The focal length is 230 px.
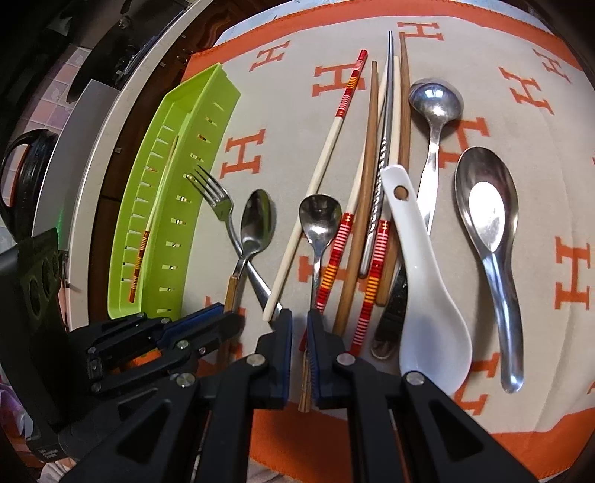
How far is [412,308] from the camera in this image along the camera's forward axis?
0.104m

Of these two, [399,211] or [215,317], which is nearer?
[399,211]

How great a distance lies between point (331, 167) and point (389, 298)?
0.091m

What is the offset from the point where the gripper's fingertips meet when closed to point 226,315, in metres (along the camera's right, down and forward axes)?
(-0.050, 0.004, 0.016)

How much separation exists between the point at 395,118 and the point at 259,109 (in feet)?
0.420

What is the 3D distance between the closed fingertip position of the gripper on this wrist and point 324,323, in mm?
16

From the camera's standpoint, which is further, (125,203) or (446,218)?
(125,203)

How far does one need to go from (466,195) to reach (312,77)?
0.162 metres

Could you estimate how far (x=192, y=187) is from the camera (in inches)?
7.28

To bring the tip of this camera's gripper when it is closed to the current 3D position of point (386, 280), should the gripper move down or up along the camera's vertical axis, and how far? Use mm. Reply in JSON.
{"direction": "up", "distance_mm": 23}

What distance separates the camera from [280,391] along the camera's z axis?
0.220ft

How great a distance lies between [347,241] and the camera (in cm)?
13.3

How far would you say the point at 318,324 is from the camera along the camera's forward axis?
0.104m

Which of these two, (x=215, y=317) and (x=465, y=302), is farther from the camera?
(x=215, y=317)

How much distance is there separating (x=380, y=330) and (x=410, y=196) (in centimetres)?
7.3

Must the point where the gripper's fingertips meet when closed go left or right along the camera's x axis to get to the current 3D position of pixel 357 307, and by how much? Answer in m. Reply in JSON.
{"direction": "right", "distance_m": 0.033}

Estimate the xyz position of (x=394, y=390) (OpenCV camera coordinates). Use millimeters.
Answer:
(34, 47, 64)

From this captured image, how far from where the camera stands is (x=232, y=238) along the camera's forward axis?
173 mm

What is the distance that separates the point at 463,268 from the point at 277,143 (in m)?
0.159

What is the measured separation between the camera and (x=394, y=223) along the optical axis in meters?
0.117

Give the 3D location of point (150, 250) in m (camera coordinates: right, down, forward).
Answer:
(-0.119, -0.004, 0.155)

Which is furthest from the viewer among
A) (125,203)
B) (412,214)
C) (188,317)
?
(125,203)

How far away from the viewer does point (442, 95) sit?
3.98 inches

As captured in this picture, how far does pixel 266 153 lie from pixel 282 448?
0.788ft

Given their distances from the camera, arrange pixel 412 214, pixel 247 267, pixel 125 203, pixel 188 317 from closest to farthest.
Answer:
pixel 412 214 → pixel 188 317 → pixel 247 267 → pixel 125 203

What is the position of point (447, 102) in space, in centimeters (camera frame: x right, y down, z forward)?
(9.7, -10.0, 9.9)

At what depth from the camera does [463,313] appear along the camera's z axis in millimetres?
98
